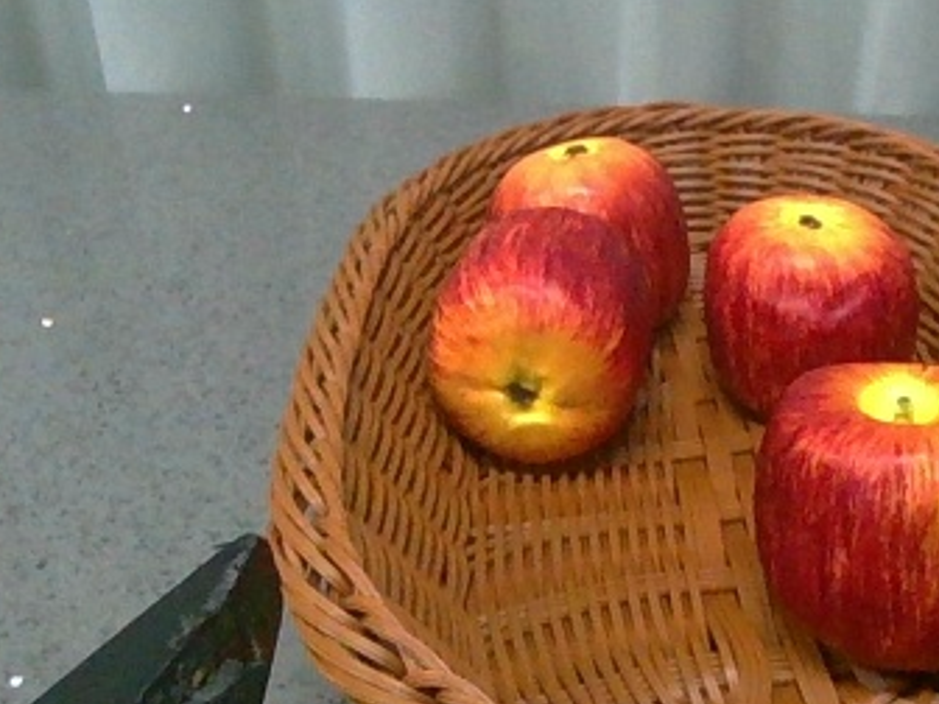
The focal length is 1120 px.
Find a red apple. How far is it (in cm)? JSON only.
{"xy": [898, 523], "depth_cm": 23.7}
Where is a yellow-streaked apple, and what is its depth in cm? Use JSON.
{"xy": [546, 308], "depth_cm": 30.6}
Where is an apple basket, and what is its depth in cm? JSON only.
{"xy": [563, 638], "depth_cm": 27.7}
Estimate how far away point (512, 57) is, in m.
0.705
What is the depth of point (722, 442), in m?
0.357
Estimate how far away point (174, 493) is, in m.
0.343
